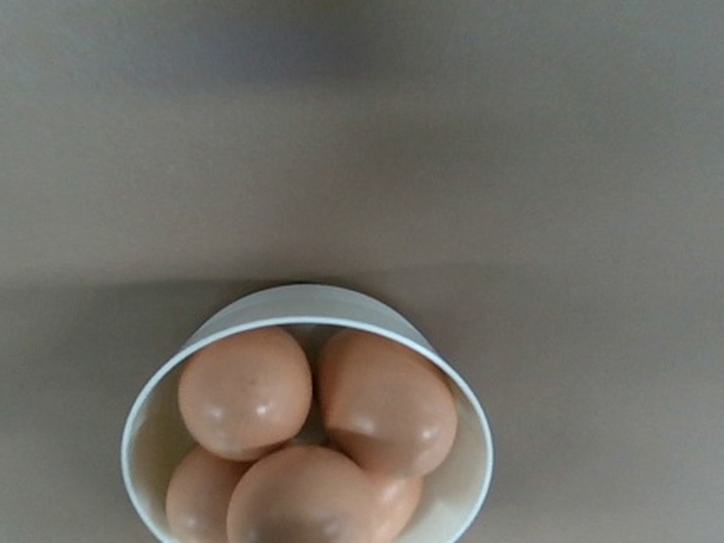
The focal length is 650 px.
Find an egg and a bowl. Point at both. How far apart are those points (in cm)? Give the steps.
Egg: pixel (242, 385), depth ≈ 19.2 cm
Bowl: pixel (309, 310), depth ≈ 19.5 cm
Difference in the image plane ≈ 3.0 cm
Depth difference = 19.5 - 19.2 = 0.3 cm
Total distance = sqrt(difference in the image plane^2 + depth difference^2) = sqrt(3.0^2 + 0.3^2) = 3.0 cm
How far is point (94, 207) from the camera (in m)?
0.214
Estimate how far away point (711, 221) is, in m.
0.220
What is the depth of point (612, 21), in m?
0.186
